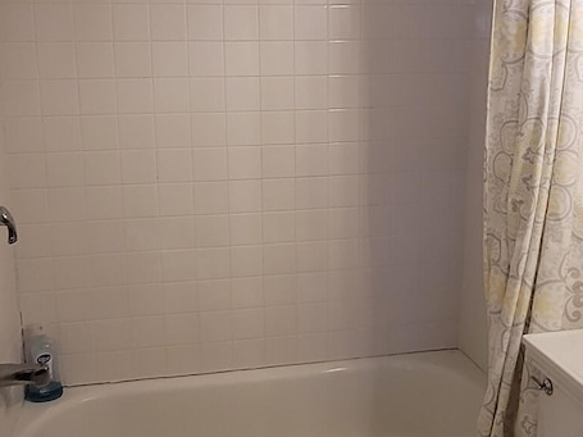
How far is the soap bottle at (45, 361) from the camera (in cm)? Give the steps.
Edge pixels: (42, 331), (42, 404)
Real span ~ 22.8 cm
Span in the image = 404 - 331 = 73 px
Focal length ~ 710 px
Depth = focal length * real span / span in the image = 710 * 22.8 / 73 = 221.8 cm
